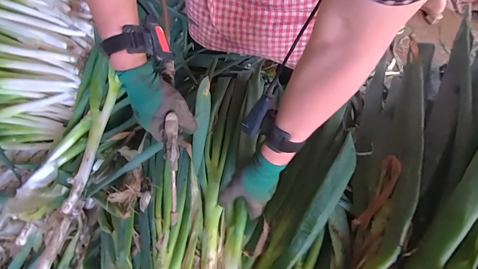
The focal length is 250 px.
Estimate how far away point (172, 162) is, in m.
0.378
